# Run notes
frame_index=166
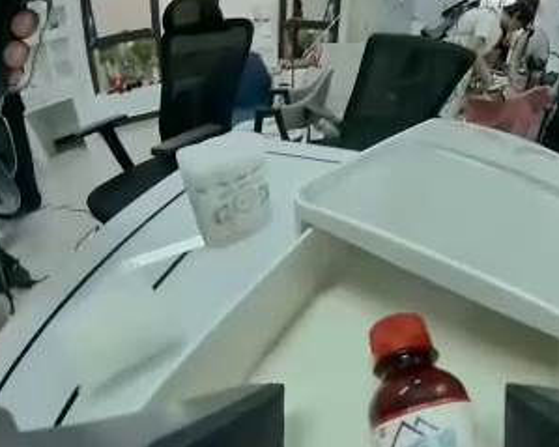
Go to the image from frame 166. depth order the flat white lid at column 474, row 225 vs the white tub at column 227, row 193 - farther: The white tub
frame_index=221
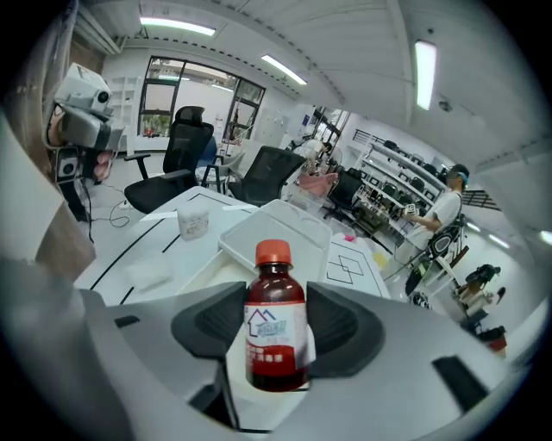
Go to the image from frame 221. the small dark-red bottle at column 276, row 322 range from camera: 2.9 inches
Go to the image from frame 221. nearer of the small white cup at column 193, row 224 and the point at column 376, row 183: The small white cup at column 193, row 224
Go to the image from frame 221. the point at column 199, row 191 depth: 17.5 inches
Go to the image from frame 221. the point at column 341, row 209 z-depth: 105.1 inches
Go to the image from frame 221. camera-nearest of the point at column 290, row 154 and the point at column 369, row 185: The point at column 290, row 154
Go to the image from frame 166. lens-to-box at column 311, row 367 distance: 5.7 inches
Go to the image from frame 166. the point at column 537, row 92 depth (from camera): 61.2 inches
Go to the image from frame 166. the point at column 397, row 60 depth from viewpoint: 31.0 inches
